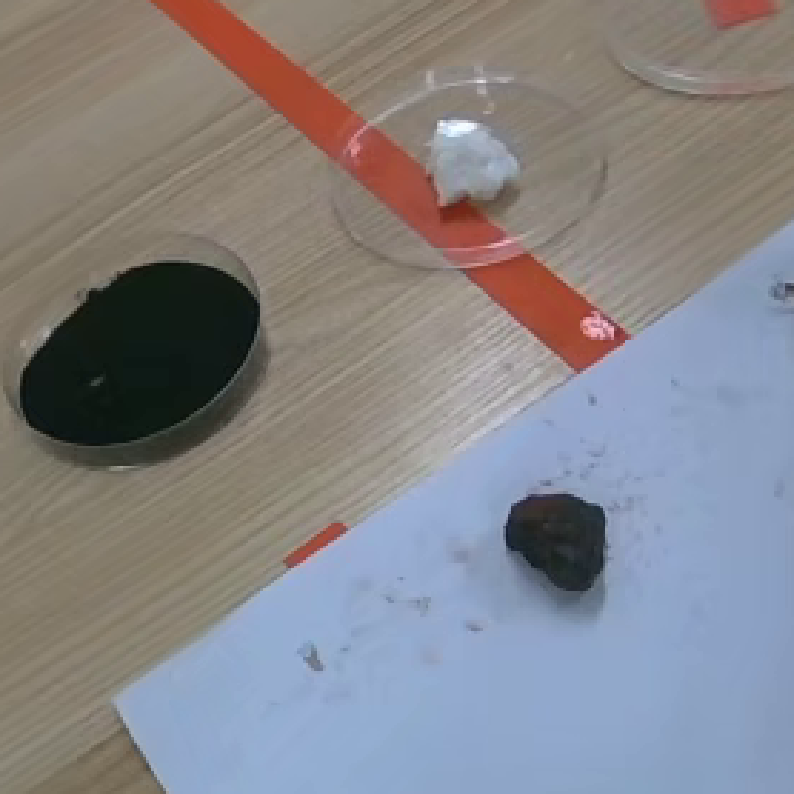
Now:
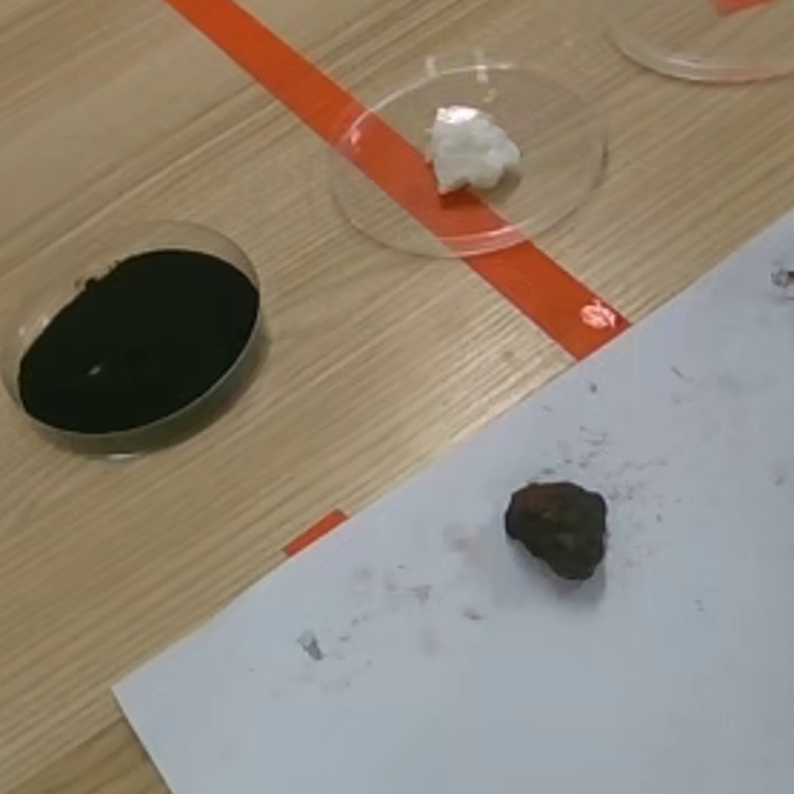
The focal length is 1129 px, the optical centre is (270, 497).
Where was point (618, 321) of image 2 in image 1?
[617, 333]
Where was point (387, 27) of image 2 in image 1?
[387, 40]
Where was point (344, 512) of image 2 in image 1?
[344, 524]
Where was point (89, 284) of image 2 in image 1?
[91, 295]
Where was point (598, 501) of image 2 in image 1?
[597, 512]
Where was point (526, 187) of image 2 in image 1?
[525, 199]
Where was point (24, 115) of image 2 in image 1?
[26, 128]
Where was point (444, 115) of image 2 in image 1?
[443, 128]
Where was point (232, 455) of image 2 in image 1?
[233, 466]
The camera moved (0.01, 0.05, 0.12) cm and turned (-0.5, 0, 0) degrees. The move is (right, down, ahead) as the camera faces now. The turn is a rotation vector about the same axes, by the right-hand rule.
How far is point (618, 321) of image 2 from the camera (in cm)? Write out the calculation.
Match in image 1: (617, 333)
Lens distortion: small
Corrected for the turn = (617, 333) rotated by (0.5, 0, 0) degrees = (617, 323)
Disparity in y = 323 - 321 = 2 px, too small to triangulate
Estimated depth ≈ 32.9 cm
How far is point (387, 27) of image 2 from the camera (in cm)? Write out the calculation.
Match in image 1: (387, 40)
Lens distortion: small
Corrected for the turn = (387, 40) rotated by (0.5, 0, 0) degrees = (387, 28)
Disparity in y = 28 - 27 = 1 px, too small to triangulate
Estimated depth ≈ 42.5 cm
